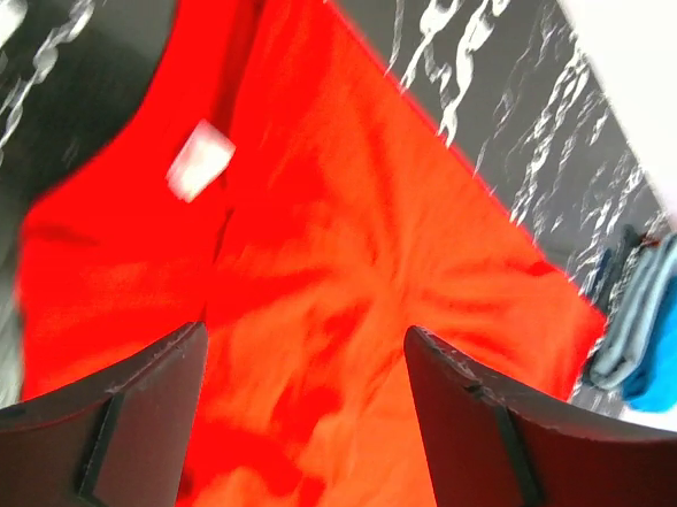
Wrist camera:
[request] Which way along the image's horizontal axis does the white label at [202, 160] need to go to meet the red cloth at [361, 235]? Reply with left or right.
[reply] right
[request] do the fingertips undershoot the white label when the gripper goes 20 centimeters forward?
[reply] no
